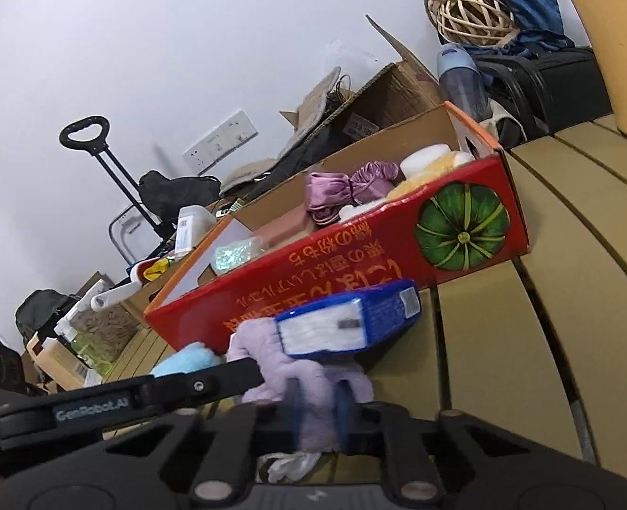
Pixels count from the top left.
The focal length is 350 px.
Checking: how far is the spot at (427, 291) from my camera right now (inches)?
About 8.6 in from the camera.
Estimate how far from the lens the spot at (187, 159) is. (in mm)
Roughly 1054 mm.
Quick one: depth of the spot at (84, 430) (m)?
Around 0.109 m.
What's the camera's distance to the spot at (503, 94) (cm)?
41.3 cm from the camera.
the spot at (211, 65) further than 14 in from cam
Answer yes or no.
Yes.
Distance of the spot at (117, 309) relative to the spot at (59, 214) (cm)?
That's roughly 104.9 cm.
